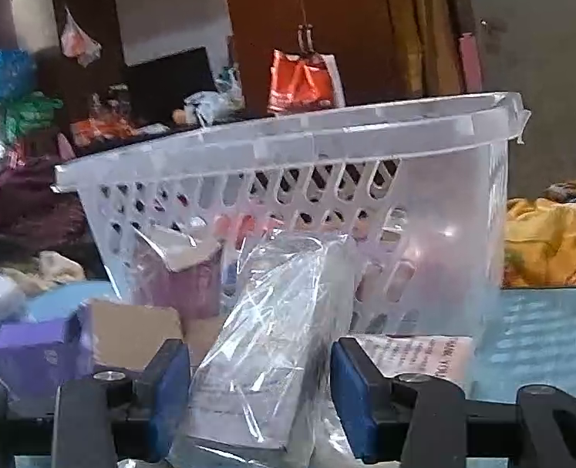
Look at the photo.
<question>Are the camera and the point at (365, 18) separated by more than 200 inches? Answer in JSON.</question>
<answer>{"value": false}</answer>
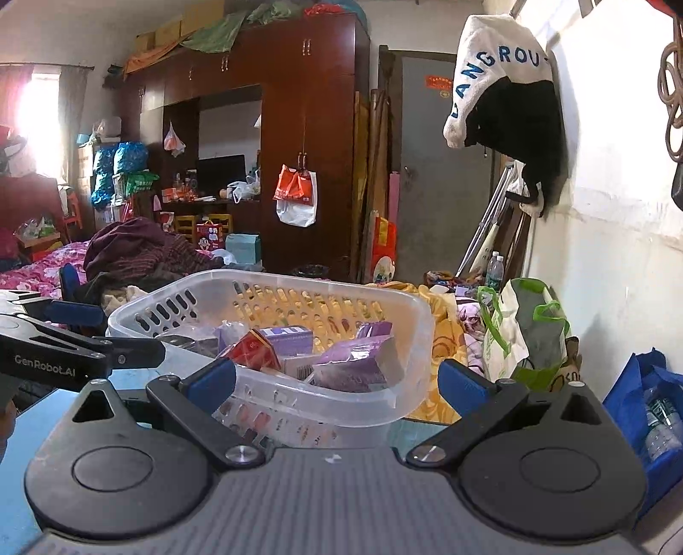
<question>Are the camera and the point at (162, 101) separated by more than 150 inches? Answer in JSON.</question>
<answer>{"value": false}</answer>
